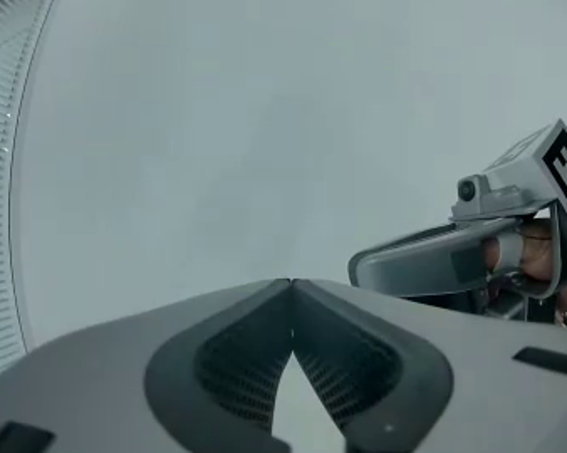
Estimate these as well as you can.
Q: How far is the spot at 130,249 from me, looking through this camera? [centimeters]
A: 76.4cm
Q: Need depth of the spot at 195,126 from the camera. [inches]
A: 28.3in
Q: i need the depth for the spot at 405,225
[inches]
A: 28.2in
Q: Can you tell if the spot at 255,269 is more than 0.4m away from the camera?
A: Yep
